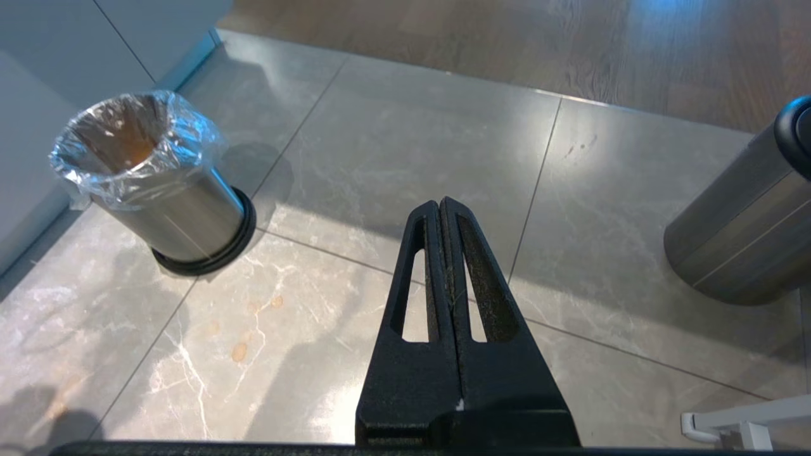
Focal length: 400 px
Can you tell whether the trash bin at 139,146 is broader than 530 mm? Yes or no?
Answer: No
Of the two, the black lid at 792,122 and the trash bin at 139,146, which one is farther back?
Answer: trash bin
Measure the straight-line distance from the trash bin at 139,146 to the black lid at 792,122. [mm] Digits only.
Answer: 1045
